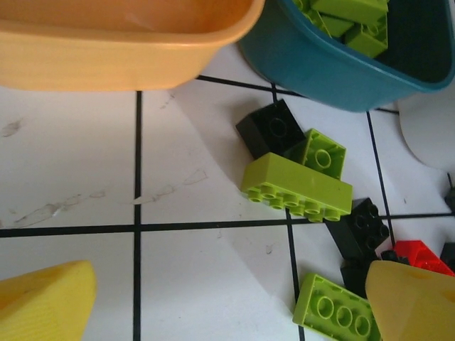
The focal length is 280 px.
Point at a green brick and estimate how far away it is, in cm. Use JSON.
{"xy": [275, 180], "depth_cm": 15.8}
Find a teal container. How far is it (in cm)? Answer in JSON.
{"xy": [286, 49], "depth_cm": 17.1}
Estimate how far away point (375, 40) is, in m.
0.239
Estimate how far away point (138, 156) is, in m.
0.163
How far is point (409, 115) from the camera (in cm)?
25.1
